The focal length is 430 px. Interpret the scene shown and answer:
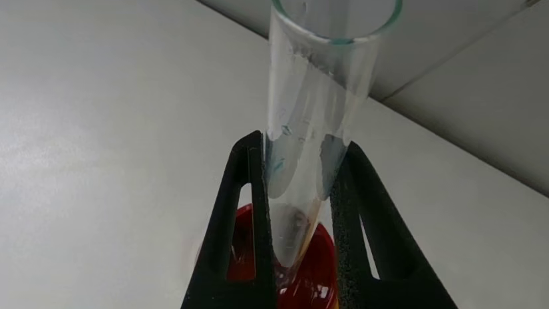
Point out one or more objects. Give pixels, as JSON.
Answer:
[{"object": "empty test tube", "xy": [322, 79]}]

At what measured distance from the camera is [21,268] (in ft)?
0.98

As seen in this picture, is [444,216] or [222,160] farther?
[444,216]

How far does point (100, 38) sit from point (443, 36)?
0.892 ft

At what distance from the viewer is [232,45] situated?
38.4 cm

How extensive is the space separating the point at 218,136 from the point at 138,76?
3.30 inches

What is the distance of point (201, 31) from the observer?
0.38 metres

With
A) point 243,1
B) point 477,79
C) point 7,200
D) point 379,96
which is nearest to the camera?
point 7,200

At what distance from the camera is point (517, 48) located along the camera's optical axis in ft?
0.97

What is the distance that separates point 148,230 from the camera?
1.076ft

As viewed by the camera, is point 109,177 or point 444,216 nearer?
point 109,177

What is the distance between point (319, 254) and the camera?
0.880 ft

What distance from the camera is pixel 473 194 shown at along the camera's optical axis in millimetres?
408

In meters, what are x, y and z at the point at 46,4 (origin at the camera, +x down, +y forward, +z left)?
(-0.125, 0.353, 0.190)

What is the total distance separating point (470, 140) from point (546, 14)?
16.8 centimetres

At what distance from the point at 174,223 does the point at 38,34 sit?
190mm

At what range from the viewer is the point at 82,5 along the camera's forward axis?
14.18 inches

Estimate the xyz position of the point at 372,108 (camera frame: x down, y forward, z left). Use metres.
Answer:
(-0.043, 0.403, -0.090)
